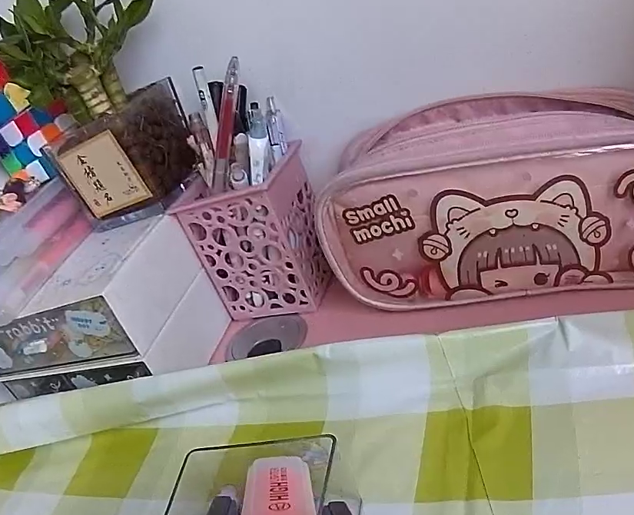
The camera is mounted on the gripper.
### how much further back is the spot at pixel (583, 11) compared to the spot at pixel (605, 142)
In millimetres, please. Leave out the unit.
42

### Between the spot at pixel (605, 142) and the spot at pixel (583, 11), how far is it in millimetres? Leave out the unit.
105

### Let me know the depth of the spot at pixel (570, 54). In millimetres, please. Leave out the unit.
321

### Can you tell how far the spot at pixel (467, 453) is from the camera in millimetres? Leave out the unit.
246

### Depth of the spot at pixel (576, 373) from the viewer in millimetres? Leave out the unit.
260

### How far is the spot at pixel (99, 111) from the spot at pixel (570, 54) in millimetres? Leave out the unit.
303

